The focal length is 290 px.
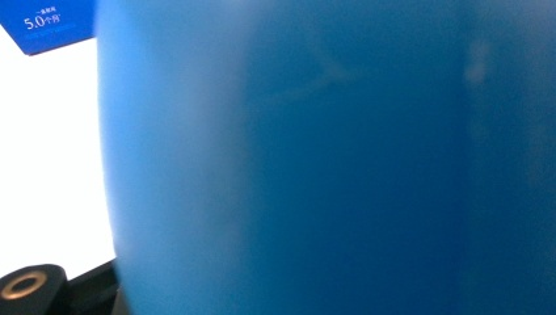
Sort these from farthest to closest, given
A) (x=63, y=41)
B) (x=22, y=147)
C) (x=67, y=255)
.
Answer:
1. (x=63, y=41)
2. (x=22, y=147)
3. (x=67, y=255)

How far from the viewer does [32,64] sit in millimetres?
304

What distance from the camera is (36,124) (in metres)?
0.25

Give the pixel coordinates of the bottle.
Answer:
(328, 158)

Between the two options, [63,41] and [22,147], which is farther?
[63,41]

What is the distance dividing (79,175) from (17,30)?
207mm

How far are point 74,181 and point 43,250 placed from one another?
0.05 metres

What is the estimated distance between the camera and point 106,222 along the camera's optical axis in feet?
0.61

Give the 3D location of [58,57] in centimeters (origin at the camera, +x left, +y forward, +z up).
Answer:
(24.2, 31.2, 11.0)

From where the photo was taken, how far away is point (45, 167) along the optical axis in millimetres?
217

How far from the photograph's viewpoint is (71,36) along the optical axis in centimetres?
32.2

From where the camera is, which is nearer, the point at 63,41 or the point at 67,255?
the point at 67,255

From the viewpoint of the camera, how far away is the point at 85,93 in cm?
27.1

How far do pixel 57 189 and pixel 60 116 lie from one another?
8.5 centimetres

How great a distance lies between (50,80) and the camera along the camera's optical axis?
28.6cm

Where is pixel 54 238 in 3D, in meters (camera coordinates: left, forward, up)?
(0.143, 0.181, -0.052)

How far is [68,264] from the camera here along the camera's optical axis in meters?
0.17

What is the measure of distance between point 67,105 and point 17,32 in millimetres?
118
